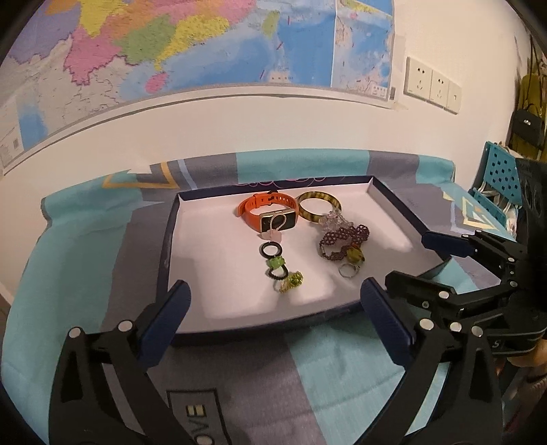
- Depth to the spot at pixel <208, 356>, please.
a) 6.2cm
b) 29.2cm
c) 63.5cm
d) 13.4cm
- d)
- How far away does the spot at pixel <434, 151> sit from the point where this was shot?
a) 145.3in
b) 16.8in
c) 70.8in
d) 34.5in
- b)
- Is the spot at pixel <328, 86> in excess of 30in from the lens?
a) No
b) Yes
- a)
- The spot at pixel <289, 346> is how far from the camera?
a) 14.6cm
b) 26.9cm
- a)
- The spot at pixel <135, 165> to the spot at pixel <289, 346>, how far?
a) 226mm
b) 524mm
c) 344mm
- c)
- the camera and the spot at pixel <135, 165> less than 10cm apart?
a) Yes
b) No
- b)
